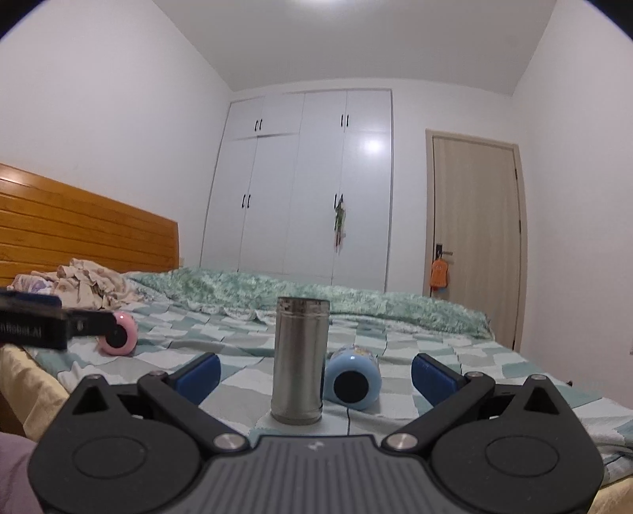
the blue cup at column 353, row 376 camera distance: 36 centimeters.
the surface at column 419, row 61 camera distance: 203 centimeters.
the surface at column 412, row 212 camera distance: 229 centimeters.
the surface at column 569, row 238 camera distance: 143 centimeters.
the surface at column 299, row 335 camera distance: 32 centimeters.
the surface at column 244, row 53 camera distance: 213 centimeters.
